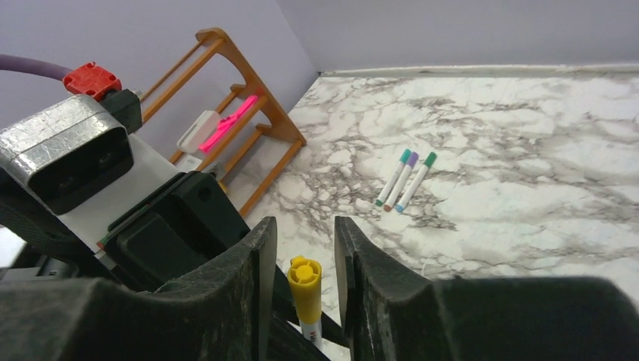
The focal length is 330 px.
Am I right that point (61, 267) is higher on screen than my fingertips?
No.
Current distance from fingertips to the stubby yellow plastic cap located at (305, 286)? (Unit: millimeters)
Approx. 37 mm.
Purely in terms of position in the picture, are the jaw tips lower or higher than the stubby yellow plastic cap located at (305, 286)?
Higher.
